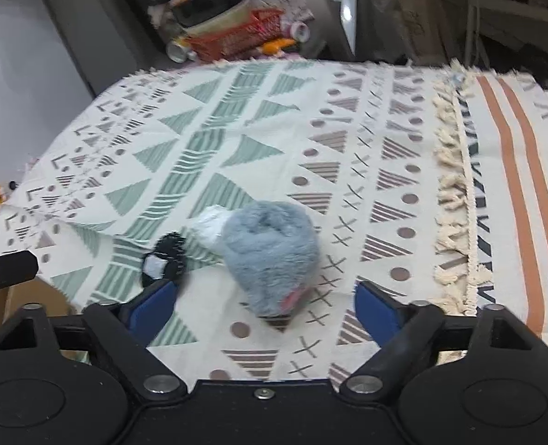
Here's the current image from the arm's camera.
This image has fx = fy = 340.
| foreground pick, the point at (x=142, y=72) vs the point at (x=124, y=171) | point at (x=124, y=171) |
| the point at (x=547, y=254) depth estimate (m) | 0.24 |
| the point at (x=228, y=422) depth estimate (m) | 0.05 |
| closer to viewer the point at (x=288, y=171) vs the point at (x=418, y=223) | point at (x=418, y=223) |
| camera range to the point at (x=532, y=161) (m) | 0.31 |
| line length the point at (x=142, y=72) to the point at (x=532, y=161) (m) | 0.80 |
